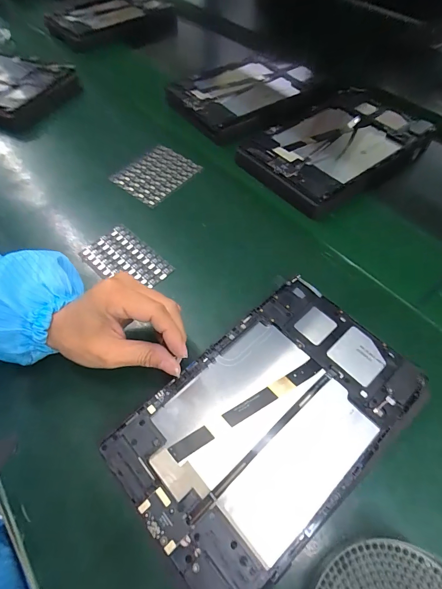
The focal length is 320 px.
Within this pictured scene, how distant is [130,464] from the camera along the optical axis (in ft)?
0.79

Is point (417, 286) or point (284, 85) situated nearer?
point (417, 286)

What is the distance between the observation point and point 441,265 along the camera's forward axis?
14.25 inches

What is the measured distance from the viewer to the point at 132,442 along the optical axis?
0.817 ft

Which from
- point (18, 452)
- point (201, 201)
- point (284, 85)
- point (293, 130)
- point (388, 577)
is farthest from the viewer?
point (284, 85)

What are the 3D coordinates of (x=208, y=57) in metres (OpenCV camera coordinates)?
(-0.030, -0.535, 0.733)

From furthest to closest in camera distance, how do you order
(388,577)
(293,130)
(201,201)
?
(293,130)
(201,201)
(388,577)

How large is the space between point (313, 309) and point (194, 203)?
0.658 ft

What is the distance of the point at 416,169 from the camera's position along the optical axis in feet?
1.51

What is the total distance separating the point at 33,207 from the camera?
0.58 meters

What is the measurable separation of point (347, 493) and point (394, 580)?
0.175 ft

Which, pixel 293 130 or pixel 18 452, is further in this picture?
pixel 293 130

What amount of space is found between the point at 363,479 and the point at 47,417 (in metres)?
0.27

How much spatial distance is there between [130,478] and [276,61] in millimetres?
651

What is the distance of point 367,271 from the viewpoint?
345 millimetres

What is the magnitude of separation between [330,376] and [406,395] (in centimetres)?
6.2

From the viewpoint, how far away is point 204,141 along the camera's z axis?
1.617 ft

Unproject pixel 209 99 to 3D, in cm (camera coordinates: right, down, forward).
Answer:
(-1.9, -29.9, 49.5)

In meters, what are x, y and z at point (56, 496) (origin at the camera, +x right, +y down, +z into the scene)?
(-0.128, 0.157, 0.242)

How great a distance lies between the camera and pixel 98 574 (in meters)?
0.22

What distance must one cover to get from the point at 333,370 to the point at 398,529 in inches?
4.66

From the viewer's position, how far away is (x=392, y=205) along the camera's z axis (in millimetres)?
414

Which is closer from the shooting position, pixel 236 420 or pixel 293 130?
pixel 236 420
